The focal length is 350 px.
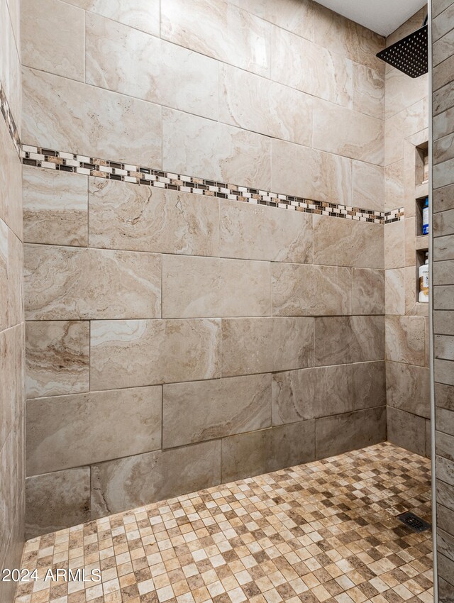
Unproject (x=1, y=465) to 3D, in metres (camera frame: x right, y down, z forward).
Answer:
(-0.56, 0.41, 0.87)

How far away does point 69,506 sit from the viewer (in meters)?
1.39

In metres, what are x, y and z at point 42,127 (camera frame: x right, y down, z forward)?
(-0.71, -0.67, 1.34)

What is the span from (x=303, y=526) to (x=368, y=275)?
1429 mm

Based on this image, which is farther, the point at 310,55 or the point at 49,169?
the point at 310,55

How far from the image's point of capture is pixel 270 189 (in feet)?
6.00

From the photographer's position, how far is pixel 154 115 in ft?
5.06

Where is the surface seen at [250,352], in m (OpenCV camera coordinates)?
(0.12, 0.26, 1.77)

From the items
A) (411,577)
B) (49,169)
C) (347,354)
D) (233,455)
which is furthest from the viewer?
(347,354)

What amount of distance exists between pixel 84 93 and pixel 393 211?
1.81 meters

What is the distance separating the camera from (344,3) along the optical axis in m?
1.95

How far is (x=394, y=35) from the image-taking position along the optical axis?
7.13 feet

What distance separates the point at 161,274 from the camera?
1557 mm

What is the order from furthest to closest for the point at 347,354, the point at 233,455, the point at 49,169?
the point at 347,354 > the point at 233,455 > the point at 49,169

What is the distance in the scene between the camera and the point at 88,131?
1421mm

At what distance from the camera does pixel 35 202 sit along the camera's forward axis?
133 centimetres

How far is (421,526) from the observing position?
1.39m

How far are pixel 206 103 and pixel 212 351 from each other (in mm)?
1183

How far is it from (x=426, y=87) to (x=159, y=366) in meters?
2.16

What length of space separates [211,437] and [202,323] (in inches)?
21.7

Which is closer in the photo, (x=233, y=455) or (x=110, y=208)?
(x=110, y=208)

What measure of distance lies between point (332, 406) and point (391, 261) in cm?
97
